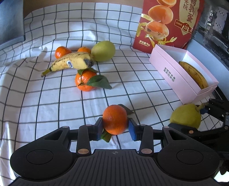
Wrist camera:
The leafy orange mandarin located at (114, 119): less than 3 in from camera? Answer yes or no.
No
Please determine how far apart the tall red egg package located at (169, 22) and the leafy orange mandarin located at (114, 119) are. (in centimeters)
36.5 cm
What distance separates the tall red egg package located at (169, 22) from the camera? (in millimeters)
273 mm
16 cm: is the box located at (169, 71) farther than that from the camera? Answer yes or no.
Yes
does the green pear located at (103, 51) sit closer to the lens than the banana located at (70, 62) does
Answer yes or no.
No
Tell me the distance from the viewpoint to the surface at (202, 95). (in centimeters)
21.8 cm
